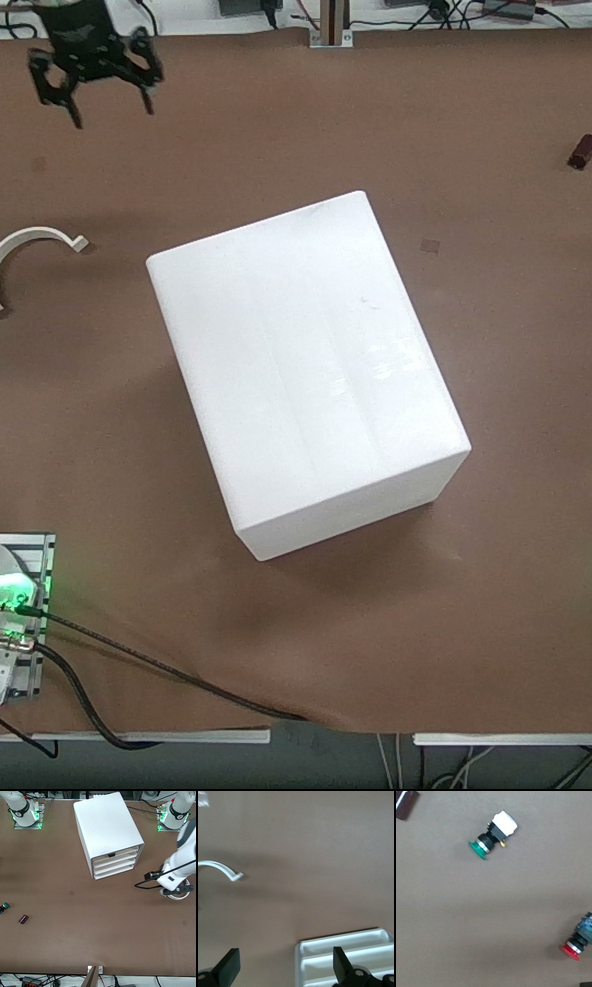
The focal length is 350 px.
Q1. the camera and the green-capped switch near (491, 834) more than 1 metre apart?
A1. No

Q2. the camera and point (531, 888) more than 0.27 metres apart?
A2. Yes

Q3. the camera and point (556, 867) more than 0.3 metres apart?
A3. Yes

Q4. the camera and the dark cylinder near (402, 800) more than 0.8 metres apart?
A4. No

Q5. the camera and the red-capped switch near (583, 934) more than 0.3 metres apart?
A5. Yes

Q6. the camera and point (471, 936) more than 1.4 metres apart?
A6. No

